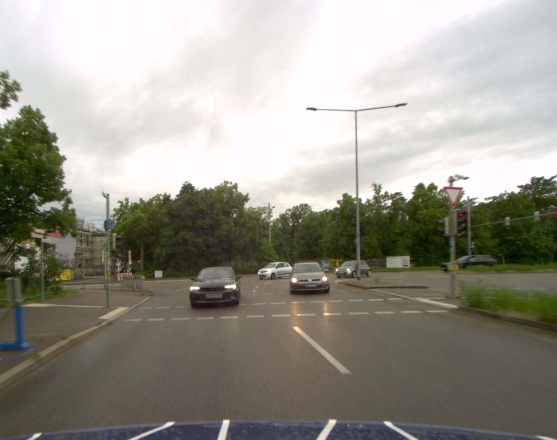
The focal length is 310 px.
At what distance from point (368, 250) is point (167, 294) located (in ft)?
120

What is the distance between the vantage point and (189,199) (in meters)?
44.6

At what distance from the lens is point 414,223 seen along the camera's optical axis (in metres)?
49.0

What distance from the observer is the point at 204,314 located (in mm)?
9797

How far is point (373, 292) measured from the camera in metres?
14.9

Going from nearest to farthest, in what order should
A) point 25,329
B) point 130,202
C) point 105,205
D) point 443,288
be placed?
point 25,329
point 105,205
point 443,288
point 130,202

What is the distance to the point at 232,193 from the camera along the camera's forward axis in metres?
47.8

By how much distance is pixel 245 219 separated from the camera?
46.6 metres

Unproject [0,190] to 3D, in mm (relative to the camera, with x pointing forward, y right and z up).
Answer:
(14025, -13974, 1574)

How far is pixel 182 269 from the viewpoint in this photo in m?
47.6

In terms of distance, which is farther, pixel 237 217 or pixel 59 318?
pixel 237 217

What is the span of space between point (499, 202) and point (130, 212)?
57905 mm

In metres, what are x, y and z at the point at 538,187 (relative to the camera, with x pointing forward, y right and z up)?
(59.26, 40.48, 4.55)

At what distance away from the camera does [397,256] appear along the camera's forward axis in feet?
167

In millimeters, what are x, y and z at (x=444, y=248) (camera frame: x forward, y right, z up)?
(52557, 24393, -4709)

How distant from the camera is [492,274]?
29.7 metres

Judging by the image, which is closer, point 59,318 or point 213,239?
point 59,318

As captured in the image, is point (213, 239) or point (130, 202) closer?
point (213, 239)

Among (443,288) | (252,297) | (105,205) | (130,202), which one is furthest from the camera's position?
(130,202)

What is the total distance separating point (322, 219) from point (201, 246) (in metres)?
33.3

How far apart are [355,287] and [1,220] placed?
60.4 feet

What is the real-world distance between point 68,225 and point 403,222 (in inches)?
1714

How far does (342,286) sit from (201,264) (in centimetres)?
3428
